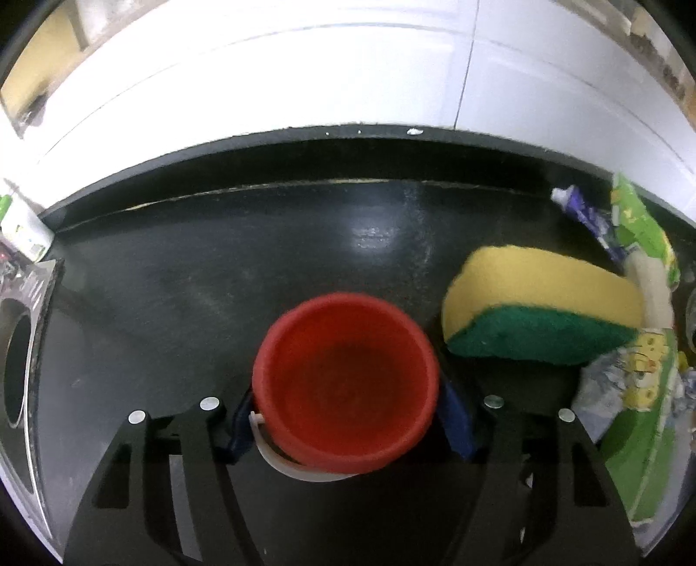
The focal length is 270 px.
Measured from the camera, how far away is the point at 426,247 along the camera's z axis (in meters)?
0.158

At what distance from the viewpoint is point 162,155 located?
16.8cm

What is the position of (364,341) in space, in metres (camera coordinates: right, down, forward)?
(0.006, 0.023, 0.101)

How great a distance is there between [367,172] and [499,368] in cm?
15.4

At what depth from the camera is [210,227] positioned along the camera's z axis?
175 mm

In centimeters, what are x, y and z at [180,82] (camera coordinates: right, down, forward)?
(-11.3, -13.4, 11.5)

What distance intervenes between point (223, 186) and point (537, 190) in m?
0.262

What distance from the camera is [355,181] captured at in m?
0.187

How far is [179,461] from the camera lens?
10.4cm

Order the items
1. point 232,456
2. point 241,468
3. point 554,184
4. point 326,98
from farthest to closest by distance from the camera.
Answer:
point 554,184, point 326,98, point 241,468, point 232,456

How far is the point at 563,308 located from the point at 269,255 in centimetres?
15.5

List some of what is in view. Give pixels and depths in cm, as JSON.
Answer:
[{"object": "red bucket", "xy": [346, 383], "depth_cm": 9.7}]

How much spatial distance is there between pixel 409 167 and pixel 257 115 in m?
0.114

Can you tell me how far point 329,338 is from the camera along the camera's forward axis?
100mm

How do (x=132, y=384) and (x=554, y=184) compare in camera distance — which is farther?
(x=554, y=184)

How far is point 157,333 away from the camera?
0.140 m

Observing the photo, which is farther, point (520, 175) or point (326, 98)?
point (520, 175)

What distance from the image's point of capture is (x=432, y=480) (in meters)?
0.100
